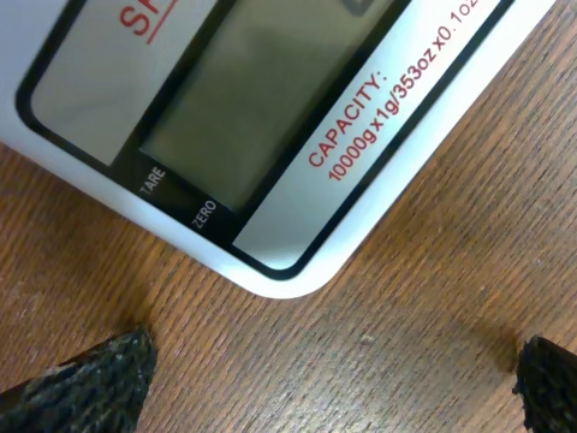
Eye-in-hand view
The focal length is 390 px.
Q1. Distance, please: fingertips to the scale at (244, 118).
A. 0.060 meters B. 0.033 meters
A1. A.

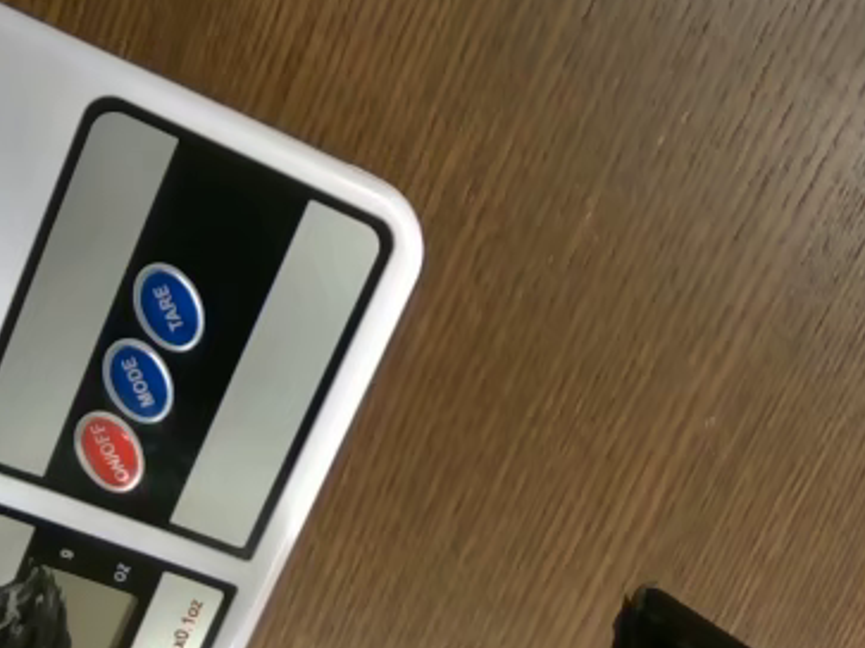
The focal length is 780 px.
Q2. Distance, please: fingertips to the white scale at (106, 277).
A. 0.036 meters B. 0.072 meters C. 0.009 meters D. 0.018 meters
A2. B.

